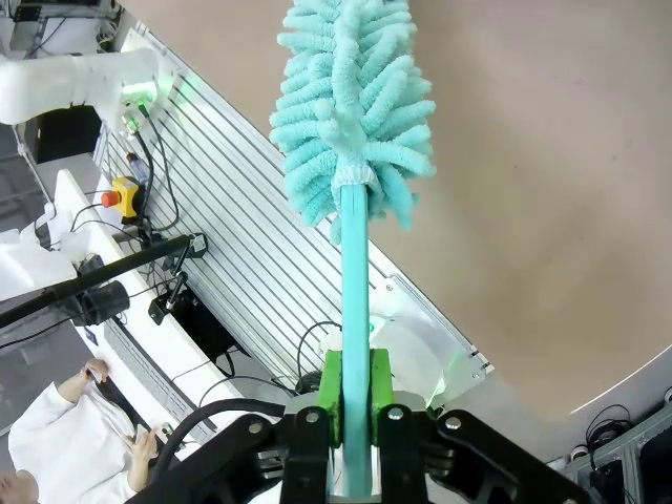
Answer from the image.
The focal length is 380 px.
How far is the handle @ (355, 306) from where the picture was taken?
roughly 126mm
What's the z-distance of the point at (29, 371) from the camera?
roughly 2324mm
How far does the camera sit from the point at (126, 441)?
roughly 1222mm
